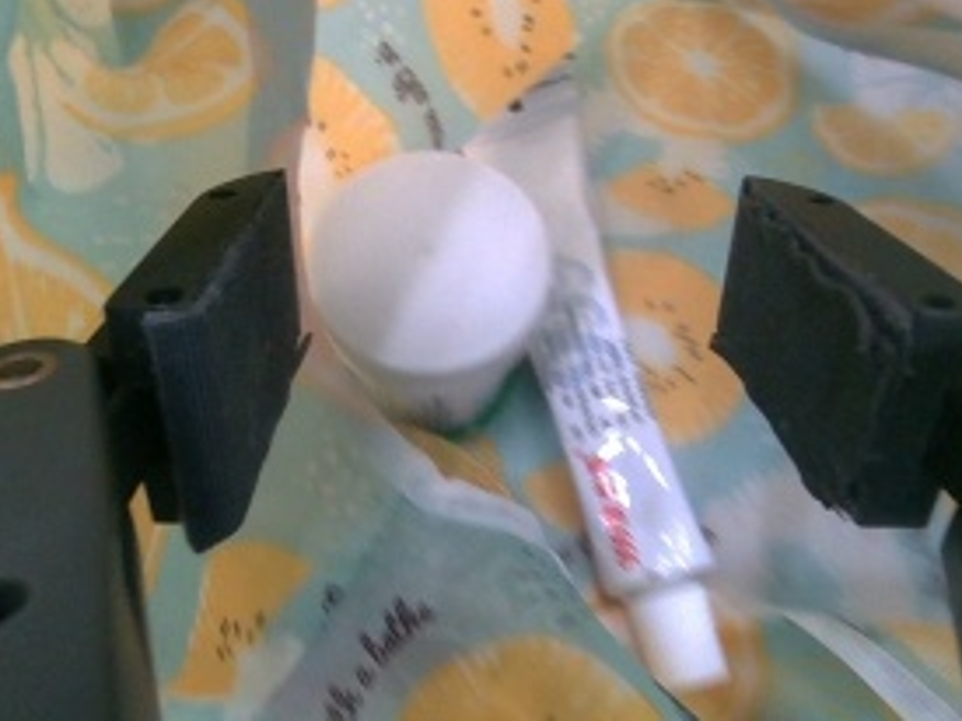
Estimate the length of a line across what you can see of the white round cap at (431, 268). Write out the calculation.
Actual span ~ 4.7 cm
Edge pixels: (361, 370), (499, 172)
Apparent span = sqrt((499 - 361)**2 + (370 - 172)**2) = 241 px
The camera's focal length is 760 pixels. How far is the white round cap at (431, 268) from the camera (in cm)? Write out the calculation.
Depth = focal length * actual span / apparent span = 760 * 4.7 / 241 = 14.8 cm
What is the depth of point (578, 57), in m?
0.210
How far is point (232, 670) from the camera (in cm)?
14.1
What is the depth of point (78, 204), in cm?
18.9
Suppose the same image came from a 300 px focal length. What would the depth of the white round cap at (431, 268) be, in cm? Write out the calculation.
Depth = focal length * actual span / apparent span = 300 * 4.7 / 241 = 5.9 cm
